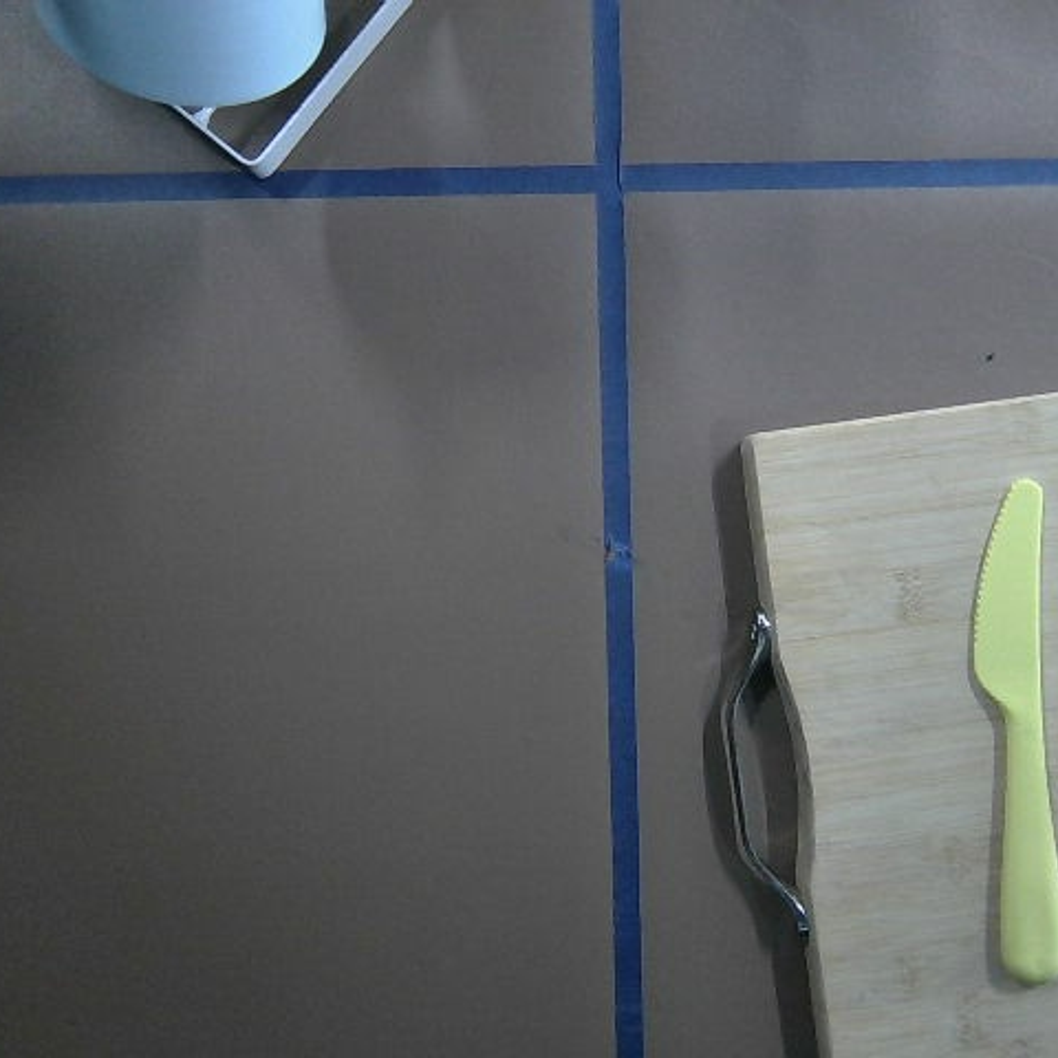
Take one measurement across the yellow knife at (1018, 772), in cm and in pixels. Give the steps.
Physical size: about 16.7 cm
Edges: (1003, 500), (1030, 982)
Size in pixels = sqrt((1030 - 1003)^2 + (982 - 500)^2) = 483 px
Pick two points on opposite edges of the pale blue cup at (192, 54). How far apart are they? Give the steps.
Physical size: about 6.2 cm
Edges: (69, 54), (316, 54)
Size in pixels = 316 - 69 = 247 px
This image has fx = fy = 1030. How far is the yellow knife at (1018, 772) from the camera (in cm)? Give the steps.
Depth = focal length * physical size / size in pixels = 1030 * 16.7 / 483 = 35.6 cm
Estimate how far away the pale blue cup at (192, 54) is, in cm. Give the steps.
Depth = focal length * physical size / size in pixels = 1030 * 6.2 / 247 = 25.9 cm
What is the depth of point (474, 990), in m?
0.366
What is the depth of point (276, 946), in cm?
36.3
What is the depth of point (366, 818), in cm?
36.4
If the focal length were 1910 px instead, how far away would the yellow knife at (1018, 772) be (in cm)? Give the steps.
Depth = focal length * physical size / size in pixels = 1910 * 16.7 / 483 = 66.0 cm
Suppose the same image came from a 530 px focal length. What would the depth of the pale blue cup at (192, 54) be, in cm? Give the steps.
Depth = focal length * physical size / size in pixels = 530 * 6.2 / 247 = 13.3 cm
